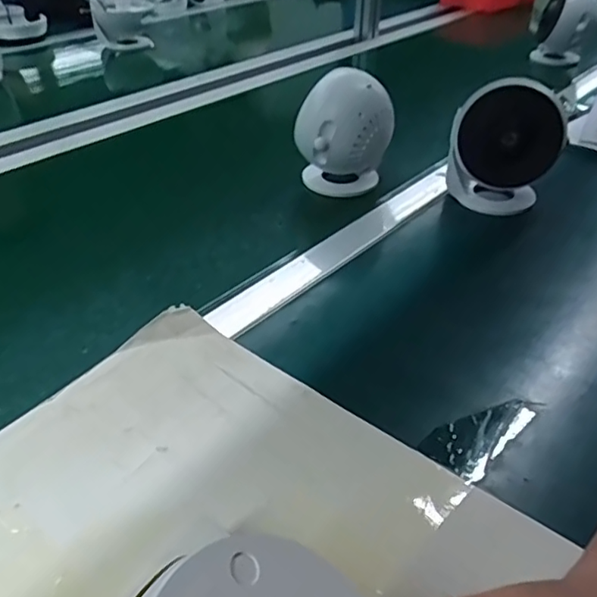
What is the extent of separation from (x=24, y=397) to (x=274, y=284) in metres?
0.230

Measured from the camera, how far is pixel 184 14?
150.2 cm

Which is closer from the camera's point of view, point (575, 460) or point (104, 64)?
point (575, 460)

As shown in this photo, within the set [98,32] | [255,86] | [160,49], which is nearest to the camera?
[98,32]

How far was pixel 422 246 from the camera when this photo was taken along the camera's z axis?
23.79 inches

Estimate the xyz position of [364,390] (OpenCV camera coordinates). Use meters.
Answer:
(0.050, 0.070, 0.430)

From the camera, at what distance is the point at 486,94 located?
0.603m

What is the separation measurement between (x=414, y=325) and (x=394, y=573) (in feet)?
0.723

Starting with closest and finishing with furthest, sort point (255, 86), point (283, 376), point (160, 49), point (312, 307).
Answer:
1. point (283, 376)
2. point (312, 307)
3. point (255, 86)
4. point (160, 49)

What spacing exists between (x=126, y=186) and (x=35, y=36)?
1.687 ft

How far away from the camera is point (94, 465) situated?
373 millimetres

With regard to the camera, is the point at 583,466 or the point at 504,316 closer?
the point at 583,466

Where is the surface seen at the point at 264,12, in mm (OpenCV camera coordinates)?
(-111, -941, 1868)

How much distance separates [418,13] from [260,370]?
1588 mm

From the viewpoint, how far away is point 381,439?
1.293 feet

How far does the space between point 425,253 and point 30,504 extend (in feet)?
1.385

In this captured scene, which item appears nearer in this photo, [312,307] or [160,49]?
[312,307]

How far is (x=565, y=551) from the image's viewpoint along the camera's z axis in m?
0.331

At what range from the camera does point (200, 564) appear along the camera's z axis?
0.179 metres

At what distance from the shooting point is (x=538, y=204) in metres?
0.665

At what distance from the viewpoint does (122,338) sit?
48.0 cm

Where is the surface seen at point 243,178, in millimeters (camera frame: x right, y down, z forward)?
(-146, -320, 1513)

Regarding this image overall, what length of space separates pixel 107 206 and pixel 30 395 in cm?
138.3
